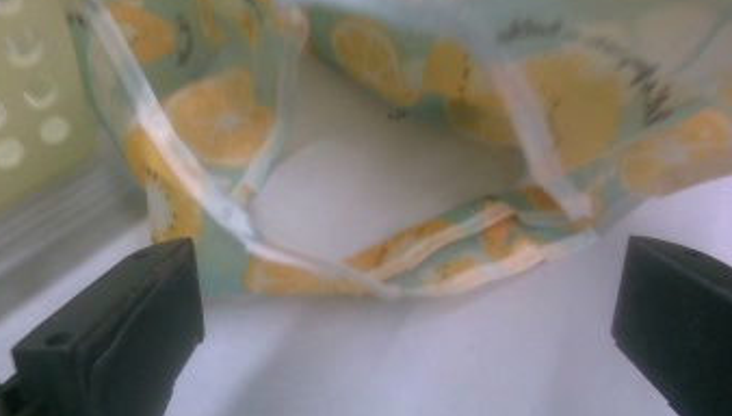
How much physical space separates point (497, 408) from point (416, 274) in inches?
2.08

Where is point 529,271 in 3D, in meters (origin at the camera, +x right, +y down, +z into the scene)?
(0.066, 0.026, 0.189)

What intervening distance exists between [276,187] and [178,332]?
0.107 metres

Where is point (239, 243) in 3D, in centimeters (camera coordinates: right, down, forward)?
(-3.7, 1.1, 13.7)

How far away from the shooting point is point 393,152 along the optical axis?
21.1 cm

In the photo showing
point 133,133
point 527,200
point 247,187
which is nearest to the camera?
point 133,133

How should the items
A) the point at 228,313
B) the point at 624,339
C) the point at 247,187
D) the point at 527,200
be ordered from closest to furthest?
the point at 624,339, the point at 228,313, the point at 247,187, the point at 527,200

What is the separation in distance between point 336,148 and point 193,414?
0.388 feet

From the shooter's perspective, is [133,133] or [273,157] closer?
[133,133]

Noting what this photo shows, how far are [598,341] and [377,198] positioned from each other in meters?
0.101

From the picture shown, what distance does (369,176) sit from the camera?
199 millimetres

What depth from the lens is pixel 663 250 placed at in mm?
84

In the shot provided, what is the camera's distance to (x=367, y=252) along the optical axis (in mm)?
175

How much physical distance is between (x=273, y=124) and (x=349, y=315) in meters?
0.083

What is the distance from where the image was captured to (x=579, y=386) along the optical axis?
16.4 cm

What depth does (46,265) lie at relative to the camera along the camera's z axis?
0.478ft

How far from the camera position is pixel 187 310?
0.085 metres

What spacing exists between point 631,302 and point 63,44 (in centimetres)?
15.8

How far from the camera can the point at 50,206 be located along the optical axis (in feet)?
0.517

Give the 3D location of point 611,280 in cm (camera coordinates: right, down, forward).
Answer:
(10.3, 3.1, 19.6)

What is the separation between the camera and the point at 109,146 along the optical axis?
0.582 ft

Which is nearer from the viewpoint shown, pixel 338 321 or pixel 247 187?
pixel 338 321

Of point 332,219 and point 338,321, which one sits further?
point 332,219
